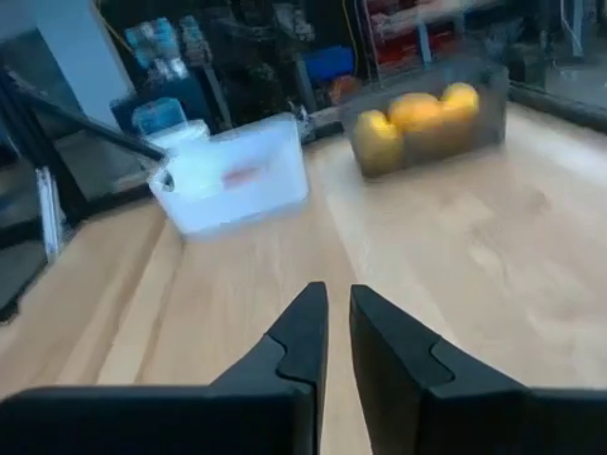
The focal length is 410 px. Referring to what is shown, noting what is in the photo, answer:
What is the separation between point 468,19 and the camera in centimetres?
310.5

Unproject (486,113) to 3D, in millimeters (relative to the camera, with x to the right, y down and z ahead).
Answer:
(212, -133, 476)

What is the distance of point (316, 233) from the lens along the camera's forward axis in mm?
449

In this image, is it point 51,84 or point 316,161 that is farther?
point 51,84

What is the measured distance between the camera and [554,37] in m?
3.218

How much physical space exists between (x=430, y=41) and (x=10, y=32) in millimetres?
3658

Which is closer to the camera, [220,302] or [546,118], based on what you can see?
[220,302]

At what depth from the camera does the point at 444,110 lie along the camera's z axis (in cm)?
48.8

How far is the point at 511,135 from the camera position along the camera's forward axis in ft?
1.670

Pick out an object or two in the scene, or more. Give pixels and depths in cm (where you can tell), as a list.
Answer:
- white tray [235, 178]
- lemon tray [428, 120]: 48.5 cm

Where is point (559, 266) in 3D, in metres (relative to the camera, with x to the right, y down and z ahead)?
(0.188, 0.028, 0.300)

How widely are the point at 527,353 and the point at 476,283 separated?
72 millimetres

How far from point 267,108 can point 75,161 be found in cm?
37.0

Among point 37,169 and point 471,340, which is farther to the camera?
point 37,169

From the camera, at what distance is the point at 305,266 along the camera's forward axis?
1.317 feet

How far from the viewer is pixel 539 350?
0.806 feet

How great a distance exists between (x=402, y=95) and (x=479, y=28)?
10.224 feet

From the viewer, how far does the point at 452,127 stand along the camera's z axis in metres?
0.482
